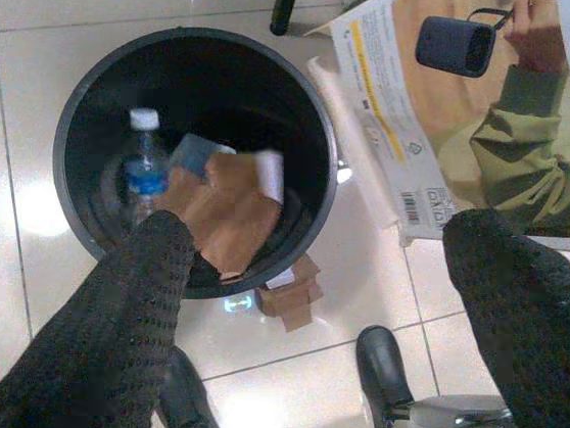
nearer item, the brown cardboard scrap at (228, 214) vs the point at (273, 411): The brown cardboard scrap at (228, 214).
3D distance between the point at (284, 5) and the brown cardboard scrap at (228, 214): 0.334 metres.
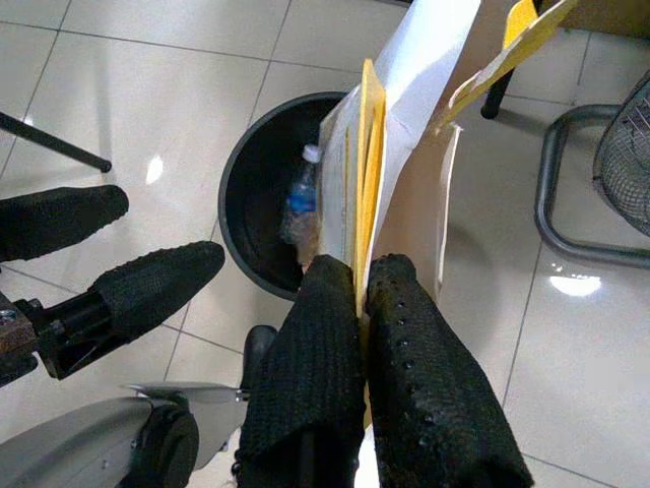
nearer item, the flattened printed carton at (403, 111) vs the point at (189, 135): The flattened printed carton at (403, 111).
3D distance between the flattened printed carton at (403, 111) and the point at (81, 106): 1.025 metres.
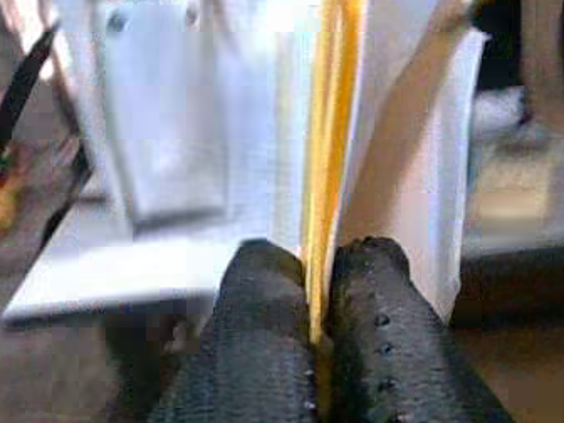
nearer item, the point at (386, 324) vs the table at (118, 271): The point at (386, 324).
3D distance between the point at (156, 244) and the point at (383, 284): 0.443 metres.
